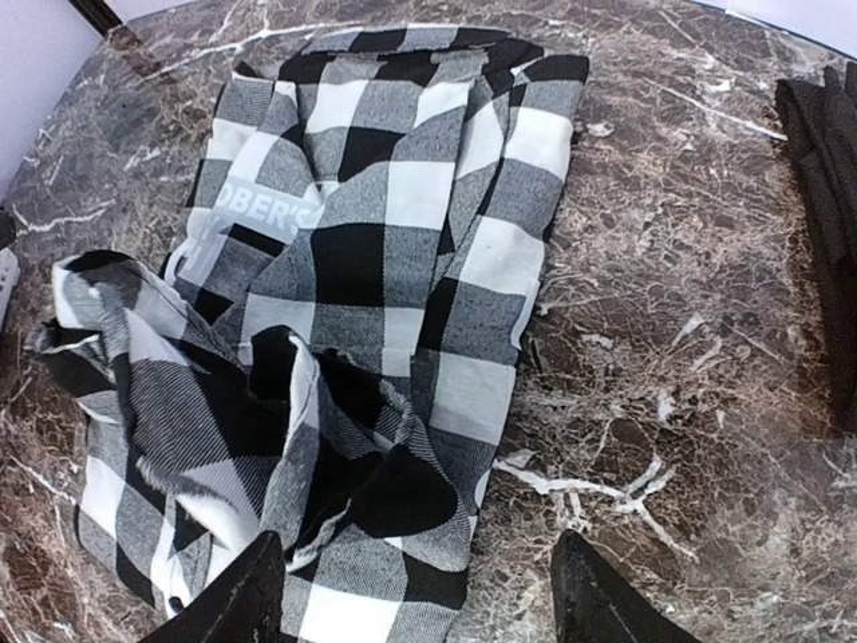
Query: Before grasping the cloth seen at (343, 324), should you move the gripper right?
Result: no
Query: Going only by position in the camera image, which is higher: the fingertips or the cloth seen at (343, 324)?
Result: the cloth seen at (343, 324)
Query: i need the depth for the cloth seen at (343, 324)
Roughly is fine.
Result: 8 inches
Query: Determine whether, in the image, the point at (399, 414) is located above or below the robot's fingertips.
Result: above
